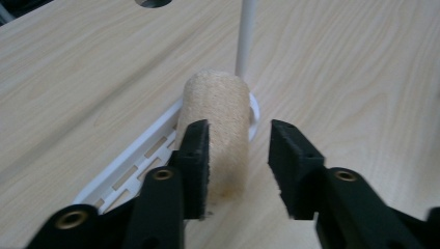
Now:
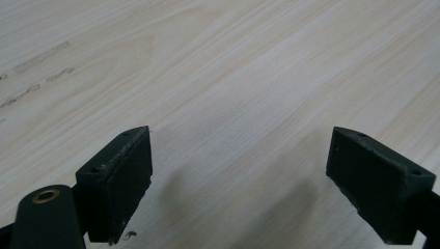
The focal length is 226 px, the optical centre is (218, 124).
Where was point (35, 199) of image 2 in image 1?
on the gripper
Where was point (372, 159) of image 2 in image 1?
on the gripper
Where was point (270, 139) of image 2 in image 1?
out of view
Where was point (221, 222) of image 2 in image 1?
out of view
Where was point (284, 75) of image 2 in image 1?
out of view
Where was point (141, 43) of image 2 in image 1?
out of view
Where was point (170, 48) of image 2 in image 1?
out of view
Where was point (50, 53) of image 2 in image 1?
out of view
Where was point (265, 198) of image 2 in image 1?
out of view
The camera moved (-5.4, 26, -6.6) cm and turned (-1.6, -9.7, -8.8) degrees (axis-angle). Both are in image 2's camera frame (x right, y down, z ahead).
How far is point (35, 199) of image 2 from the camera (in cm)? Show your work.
Same point in image 1: it moves with the camera, so can't triangulate
Depth ≈ 5.9 cm
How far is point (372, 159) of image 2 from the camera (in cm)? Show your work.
Same point in image 1: it moves with the camera, so can't triangulate
Depth ≈ 7.2 cm
